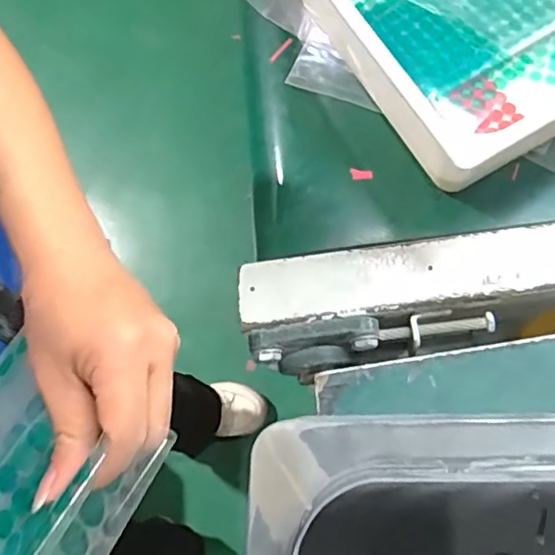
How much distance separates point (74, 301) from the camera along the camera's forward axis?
251 millimetres

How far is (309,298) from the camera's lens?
15.84 inches

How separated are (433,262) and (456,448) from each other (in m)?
0.152

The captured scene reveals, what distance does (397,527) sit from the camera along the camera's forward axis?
1.224 ft

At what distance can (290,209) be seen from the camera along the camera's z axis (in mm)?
429

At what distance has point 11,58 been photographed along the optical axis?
1.001ft

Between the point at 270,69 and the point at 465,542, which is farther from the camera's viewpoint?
the point at 270,69

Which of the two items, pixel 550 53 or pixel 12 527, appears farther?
pixel 550 53

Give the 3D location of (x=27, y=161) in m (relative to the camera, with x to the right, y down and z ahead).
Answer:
(-0.123, -0.060, 0.291)

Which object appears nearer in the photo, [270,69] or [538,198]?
[538,198]

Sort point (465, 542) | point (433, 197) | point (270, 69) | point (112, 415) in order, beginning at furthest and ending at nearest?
point (270, 69) → point (433, 197) → point (465, 542) → point (112, 415)

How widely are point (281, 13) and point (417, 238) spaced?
23.9 cm

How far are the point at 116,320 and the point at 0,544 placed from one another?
0.394 ft

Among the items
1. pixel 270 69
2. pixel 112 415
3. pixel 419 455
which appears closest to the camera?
pixel 112 415

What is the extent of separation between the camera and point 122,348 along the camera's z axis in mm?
243

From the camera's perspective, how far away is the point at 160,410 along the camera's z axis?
0.264m

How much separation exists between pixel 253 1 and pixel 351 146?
16.4 cm

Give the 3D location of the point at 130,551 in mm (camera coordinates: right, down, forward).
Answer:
(-224, 426, 1027)

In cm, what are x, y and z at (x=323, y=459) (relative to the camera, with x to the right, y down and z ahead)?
(2.4, 8.5, 28.6)

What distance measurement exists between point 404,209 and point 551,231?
11.0 cm

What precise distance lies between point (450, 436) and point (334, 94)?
28.2 centimetres

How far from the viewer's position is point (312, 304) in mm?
401

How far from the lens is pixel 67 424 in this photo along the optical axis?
0.844ft
